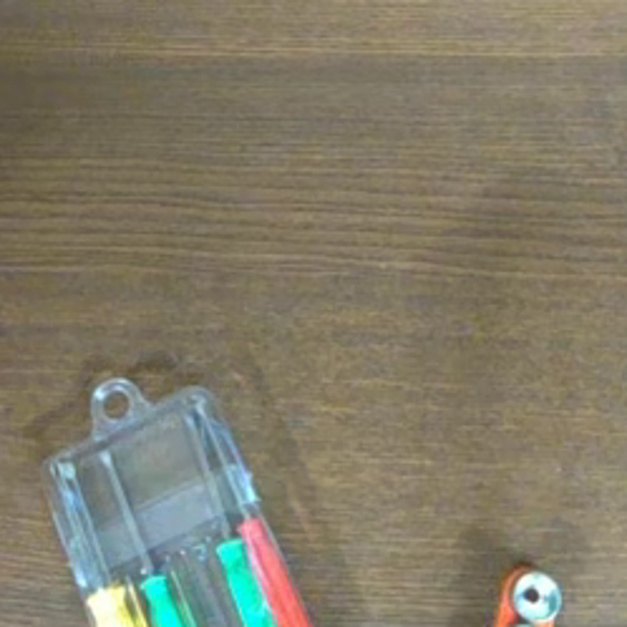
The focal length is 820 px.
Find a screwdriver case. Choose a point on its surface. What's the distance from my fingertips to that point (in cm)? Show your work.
Where the fingertips would meet: pixel (315, 534), depth ≈ 9.5 cm
Screwdriver case: pixel (197, 610), depth ≈ 29.8 cm
Forward = object depth − fingertip depth = 29.8 − 9.5 = 20.3 cm
Right of the fingertips ≈ -4.5 cm
Down from the fingertips ≈ 10.0 cm
Distance = √(forward² + right² + down²) = √(20.3² + (-4.5)² + 10.0²) = 23.1 cm
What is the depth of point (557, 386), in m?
0.319
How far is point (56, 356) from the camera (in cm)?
34.3
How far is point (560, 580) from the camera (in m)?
0.296
